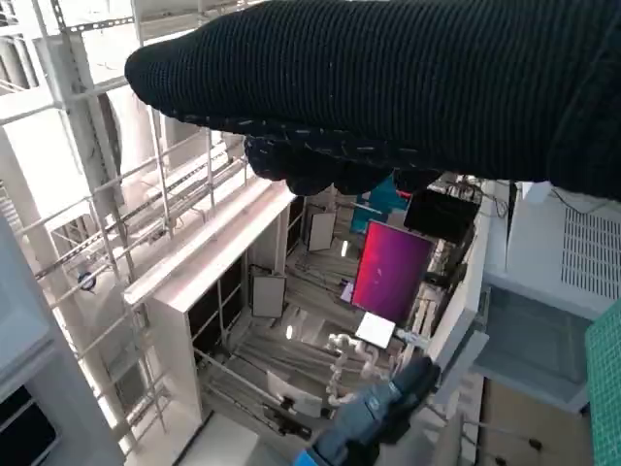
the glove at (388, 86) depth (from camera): 2 inches
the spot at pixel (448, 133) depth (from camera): 2 inches
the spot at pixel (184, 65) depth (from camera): 3 inches
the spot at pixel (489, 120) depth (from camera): 2 inches
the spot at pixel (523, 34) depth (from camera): 2 inches
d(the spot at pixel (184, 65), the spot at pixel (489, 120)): 2 inches
